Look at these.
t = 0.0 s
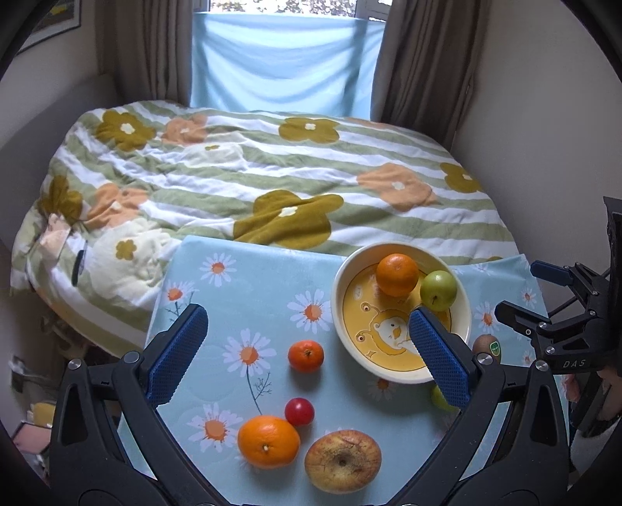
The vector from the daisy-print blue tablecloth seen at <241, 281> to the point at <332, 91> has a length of 1.360m.
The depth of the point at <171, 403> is 0.192m.
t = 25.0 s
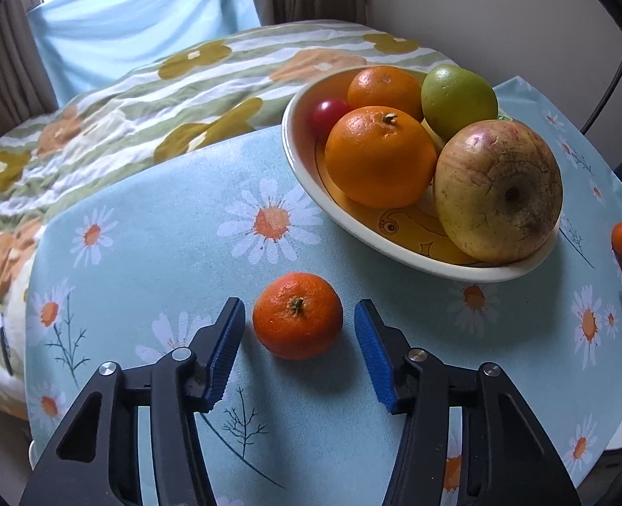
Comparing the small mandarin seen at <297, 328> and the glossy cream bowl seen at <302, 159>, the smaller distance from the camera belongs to the small mandarin.
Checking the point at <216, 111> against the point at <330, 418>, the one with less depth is the point at <330, 418>.
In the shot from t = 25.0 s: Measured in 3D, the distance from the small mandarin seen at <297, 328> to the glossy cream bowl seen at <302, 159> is 0.085m.
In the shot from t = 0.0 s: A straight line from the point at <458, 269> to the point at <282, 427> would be 0.378m long.
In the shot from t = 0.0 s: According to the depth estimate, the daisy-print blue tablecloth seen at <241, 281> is 0.314m from the camera.
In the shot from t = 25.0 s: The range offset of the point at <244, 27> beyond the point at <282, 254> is 0.815m.
